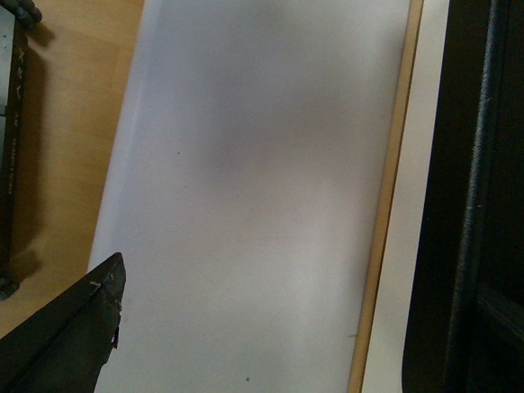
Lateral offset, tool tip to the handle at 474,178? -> Looks like 4.9 centimeters to the right.
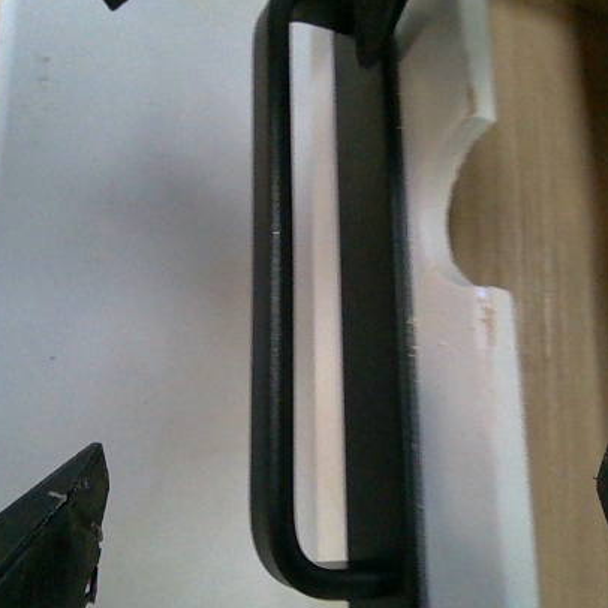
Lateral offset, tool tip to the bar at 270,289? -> Looks like 1.4 centimeters to the left.
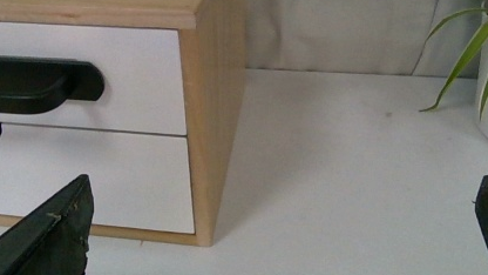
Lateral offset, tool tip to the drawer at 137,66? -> Looks like 7.1 centimeters to the left.
